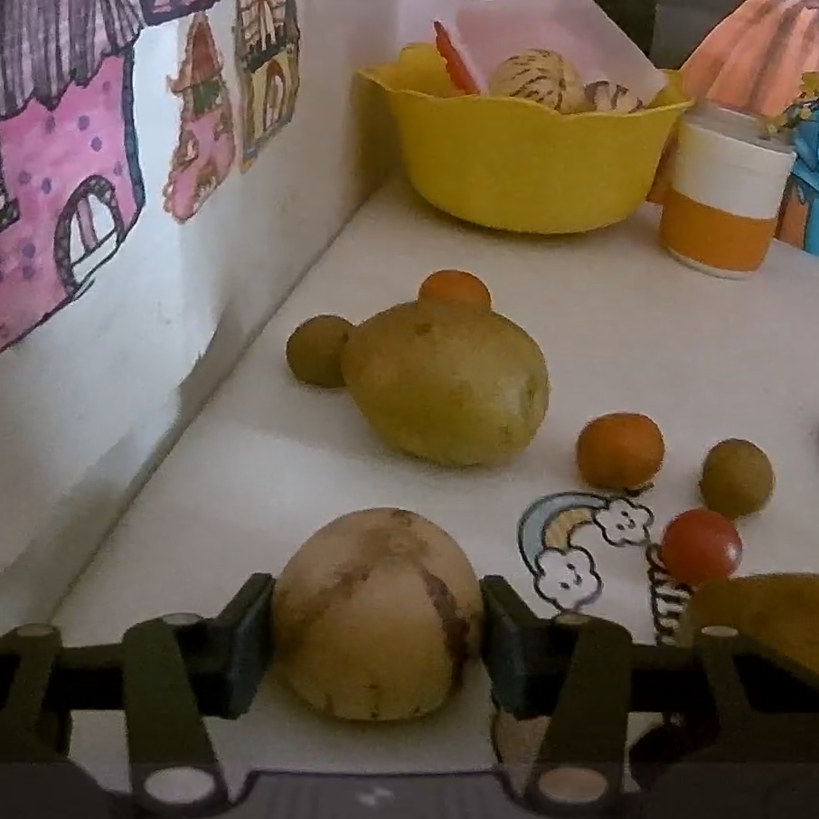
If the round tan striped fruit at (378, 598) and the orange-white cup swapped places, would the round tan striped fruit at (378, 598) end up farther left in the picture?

no

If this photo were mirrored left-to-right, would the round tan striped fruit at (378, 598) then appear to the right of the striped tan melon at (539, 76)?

yes

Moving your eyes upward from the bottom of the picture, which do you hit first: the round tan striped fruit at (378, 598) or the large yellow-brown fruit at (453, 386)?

the round tan striped fruit

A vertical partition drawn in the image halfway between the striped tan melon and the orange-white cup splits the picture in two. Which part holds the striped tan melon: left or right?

left

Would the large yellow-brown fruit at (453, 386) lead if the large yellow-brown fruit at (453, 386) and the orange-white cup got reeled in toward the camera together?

yes

